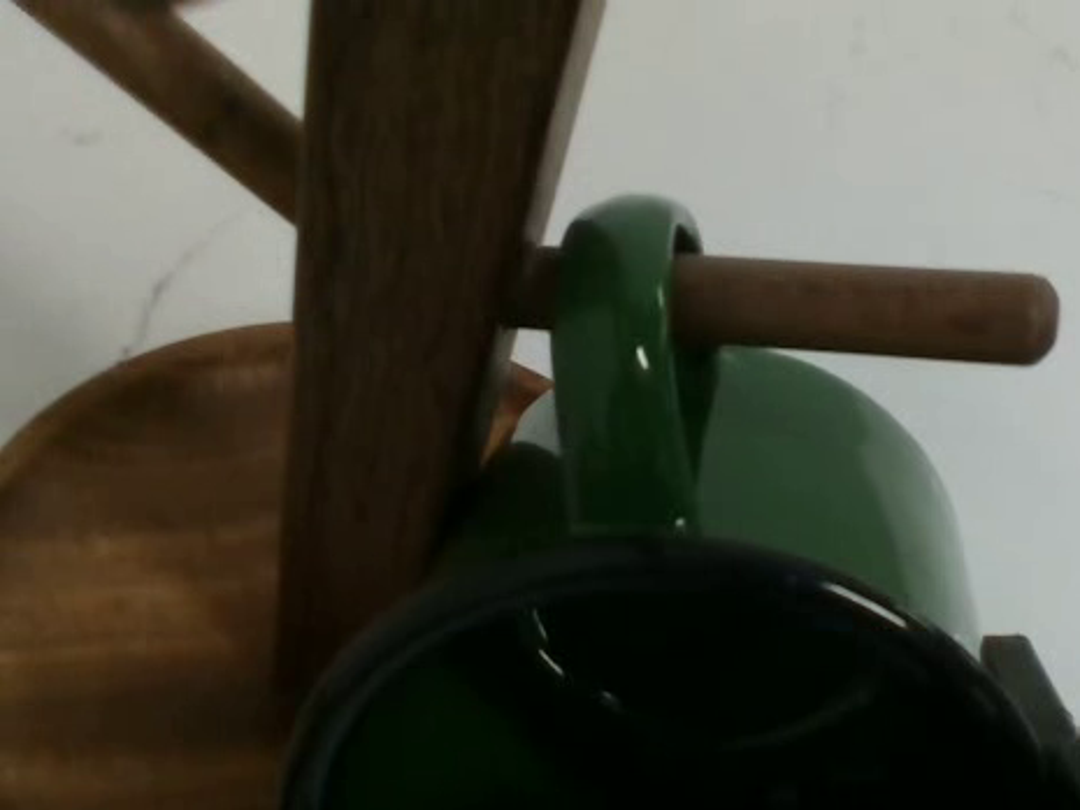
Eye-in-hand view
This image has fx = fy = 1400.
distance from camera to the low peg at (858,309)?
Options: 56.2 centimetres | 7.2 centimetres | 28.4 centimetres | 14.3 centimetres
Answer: 14.3 centimetres
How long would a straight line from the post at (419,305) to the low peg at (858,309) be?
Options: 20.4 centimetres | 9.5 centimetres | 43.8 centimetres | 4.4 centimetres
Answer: 4.4 centimetres
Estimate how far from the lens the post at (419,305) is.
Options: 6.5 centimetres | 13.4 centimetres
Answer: 13.4 centimetres
